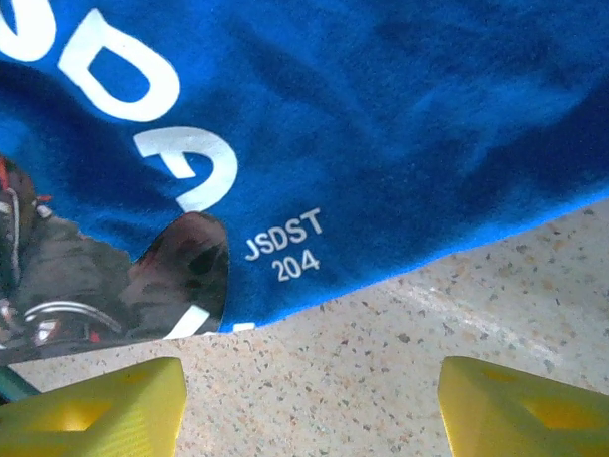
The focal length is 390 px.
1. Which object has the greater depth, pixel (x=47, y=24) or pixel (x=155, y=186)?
Pixel (x=155, y=186)
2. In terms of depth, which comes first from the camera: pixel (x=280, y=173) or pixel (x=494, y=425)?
Pixel (x=494, y=425)
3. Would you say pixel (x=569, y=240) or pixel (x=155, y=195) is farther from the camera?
Pixel (x=155, y=195)
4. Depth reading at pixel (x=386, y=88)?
9.5 centimetres
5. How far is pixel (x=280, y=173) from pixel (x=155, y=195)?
4.0 centimetres
